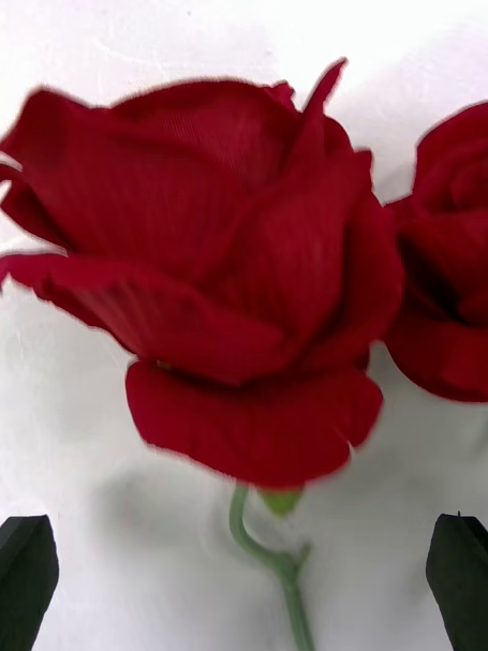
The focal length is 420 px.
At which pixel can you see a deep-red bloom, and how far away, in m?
[219,278], 0.070 m

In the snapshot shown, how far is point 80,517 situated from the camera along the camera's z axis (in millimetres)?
136

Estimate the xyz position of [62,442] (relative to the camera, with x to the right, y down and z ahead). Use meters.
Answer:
(-0.057, 0.037, 0.132)

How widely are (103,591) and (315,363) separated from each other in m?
0.117

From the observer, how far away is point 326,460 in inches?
2.77

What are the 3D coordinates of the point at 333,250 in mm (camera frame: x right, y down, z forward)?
(16, -13, 75)

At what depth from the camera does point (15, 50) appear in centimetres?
11.5

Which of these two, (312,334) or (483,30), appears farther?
(483,30)

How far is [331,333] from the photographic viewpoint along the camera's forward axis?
84 millimetres

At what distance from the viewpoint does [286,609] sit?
147 mm

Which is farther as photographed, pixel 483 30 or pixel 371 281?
pixel 483 30

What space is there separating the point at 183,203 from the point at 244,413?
3.8 centimetres

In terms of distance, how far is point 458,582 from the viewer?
0.294 feet

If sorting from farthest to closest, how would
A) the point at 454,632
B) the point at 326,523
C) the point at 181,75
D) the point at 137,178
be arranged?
the point at 326,523 → the point at 181,75 → the point at 454,632 → the point at 137,178

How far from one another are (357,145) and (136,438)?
4.52 inches

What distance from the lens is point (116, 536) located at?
0.452 ft

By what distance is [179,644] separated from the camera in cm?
14.5

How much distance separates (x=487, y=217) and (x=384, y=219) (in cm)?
1.9
